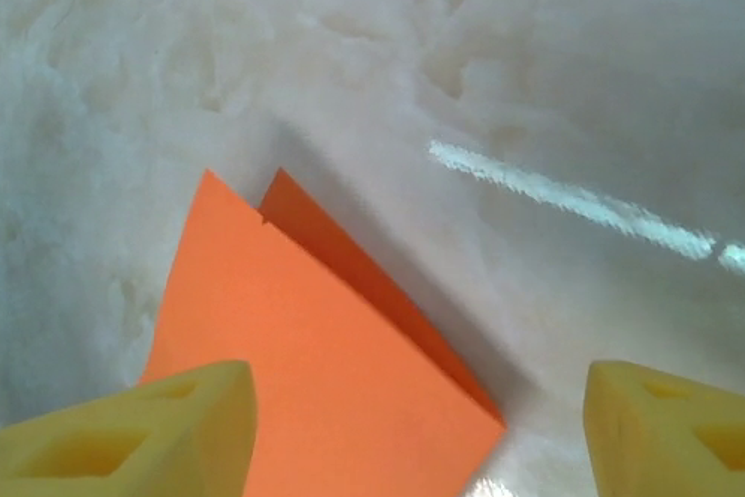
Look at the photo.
In this picture, the folded paper located at x=313, y=385 is left of the gripper or right? Answer: That's left.
Along the gripper's pointing direction, would the folded paper located at x=313, y=385 lie beyond a 0.02 m advance? Answer: yes
